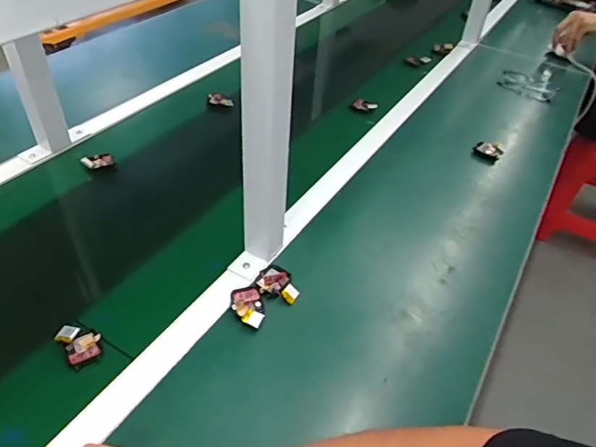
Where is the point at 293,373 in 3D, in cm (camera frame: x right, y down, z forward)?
(-0.5, 16.6, 52.5)

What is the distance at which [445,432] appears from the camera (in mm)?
416

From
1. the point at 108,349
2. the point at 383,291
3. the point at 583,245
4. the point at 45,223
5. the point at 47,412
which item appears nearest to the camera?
the point at 47,412

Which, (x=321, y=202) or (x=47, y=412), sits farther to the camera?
(x=321, y=202)

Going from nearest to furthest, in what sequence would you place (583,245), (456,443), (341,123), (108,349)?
1. (456,443)
2. (108,349)
3. (341,123)
4. (583,245)

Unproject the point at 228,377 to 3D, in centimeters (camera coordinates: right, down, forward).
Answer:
(-7.6, 16.8, 52.1)

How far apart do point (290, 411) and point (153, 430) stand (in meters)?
0.139

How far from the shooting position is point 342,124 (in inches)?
36.91

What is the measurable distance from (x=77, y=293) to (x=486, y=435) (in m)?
0.986

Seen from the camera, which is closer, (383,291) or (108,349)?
(108,349)

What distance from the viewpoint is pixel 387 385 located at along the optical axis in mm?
522

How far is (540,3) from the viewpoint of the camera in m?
1.288

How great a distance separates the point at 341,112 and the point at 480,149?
265mm

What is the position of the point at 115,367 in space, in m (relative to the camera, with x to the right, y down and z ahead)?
(-0.201, 0.159, 0.524)

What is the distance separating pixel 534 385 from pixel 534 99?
0.865m

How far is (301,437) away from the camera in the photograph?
1.582ft

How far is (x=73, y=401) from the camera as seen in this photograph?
1.623 feet

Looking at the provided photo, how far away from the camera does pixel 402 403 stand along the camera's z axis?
51.1 centimetres

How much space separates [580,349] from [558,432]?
0.832ft

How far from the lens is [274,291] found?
0.592 meters

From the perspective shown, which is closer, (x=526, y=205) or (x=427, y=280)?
(x=427, y=280)

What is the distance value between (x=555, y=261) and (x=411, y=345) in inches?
44.68

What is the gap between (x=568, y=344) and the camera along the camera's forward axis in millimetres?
1374
